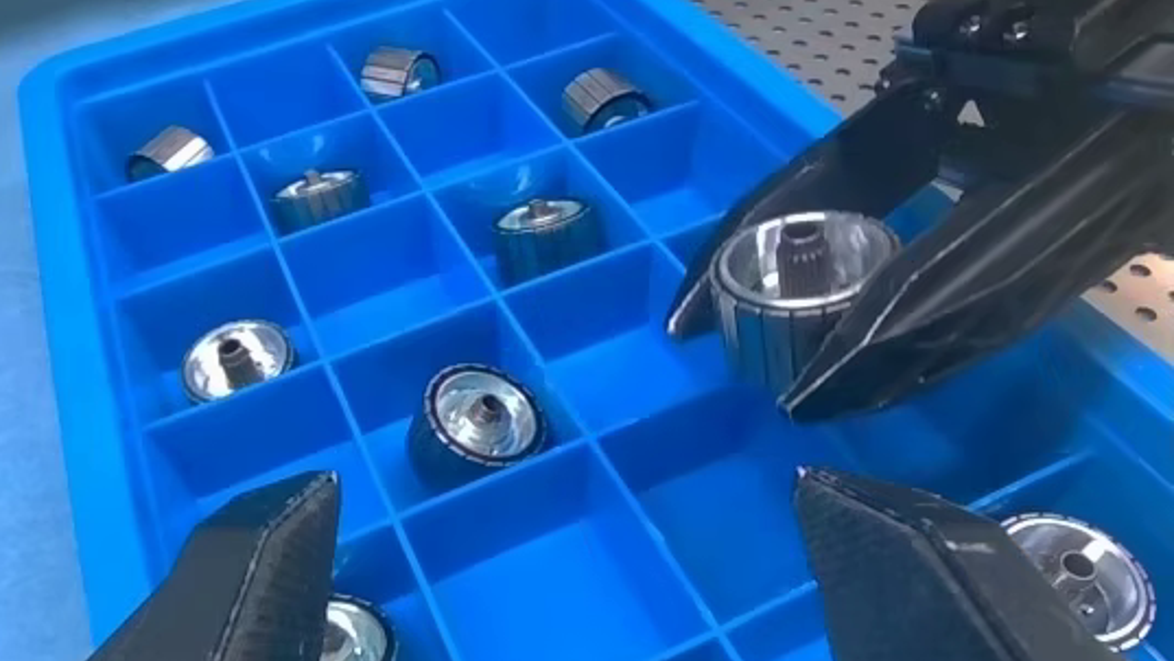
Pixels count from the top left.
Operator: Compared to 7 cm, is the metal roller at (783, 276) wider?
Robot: nope
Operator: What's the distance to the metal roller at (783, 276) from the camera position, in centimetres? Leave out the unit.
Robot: 16.6
